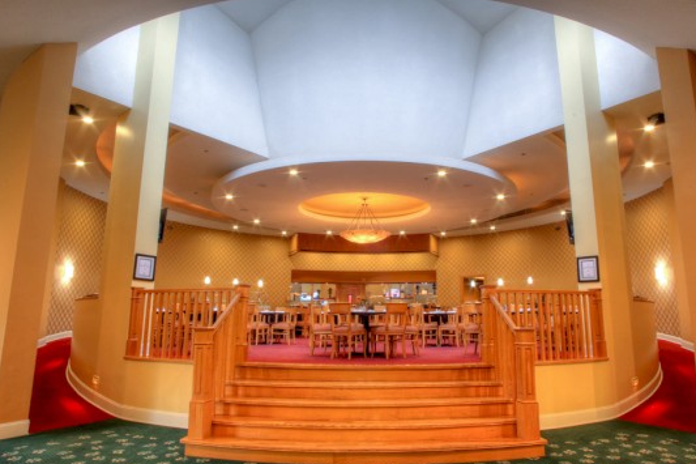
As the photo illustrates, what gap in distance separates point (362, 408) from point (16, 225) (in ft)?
14.1

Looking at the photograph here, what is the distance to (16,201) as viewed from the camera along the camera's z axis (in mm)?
5022

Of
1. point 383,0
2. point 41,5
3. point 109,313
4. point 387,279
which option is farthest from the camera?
point 387,279

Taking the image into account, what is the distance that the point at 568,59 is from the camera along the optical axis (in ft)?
23.8

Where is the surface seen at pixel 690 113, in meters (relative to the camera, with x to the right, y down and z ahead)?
(4.07, -1.41, 5.15)

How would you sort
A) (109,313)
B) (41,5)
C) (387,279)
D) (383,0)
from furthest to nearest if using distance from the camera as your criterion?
(387,279)
(383,0)
(109,313)
(41,5)

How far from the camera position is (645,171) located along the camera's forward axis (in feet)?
31.6

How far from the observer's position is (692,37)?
4.97 m

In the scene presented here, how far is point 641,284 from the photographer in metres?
11.3

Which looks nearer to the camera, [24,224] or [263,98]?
[24,224]

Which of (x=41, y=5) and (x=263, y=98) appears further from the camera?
(x=263, y=98)

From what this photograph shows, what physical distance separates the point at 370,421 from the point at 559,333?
9.38 feet

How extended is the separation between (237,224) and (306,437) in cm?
1187

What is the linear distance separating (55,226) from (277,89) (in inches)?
239

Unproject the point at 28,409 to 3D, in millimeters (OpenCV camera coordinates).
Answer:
(-3496, 1945, 4886)

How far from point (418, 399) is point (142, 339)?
3.81 m

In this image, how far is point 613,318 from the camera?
6.04 m

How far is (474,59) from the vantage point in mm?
8953

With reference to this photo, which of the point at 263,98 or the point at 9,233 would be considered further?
the point at 263,98

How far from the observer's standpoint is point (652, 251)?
1089 centimetres

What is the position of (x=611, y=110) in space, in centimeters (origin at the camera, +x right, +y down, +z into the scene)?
(417, -192, 688)

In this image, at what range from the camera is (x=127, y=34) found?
7.14 meters

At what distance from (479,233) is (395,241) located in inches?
124
